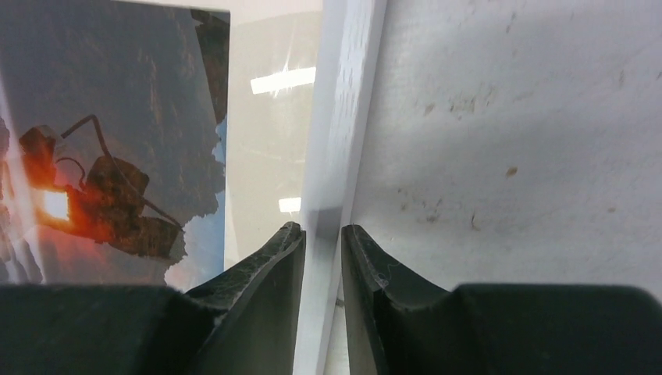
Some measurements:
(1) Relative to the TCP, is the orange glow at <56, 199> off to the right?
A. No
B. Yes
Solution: A
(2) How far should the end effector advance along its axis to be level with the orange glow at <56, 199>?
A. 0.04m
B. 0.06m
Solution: B
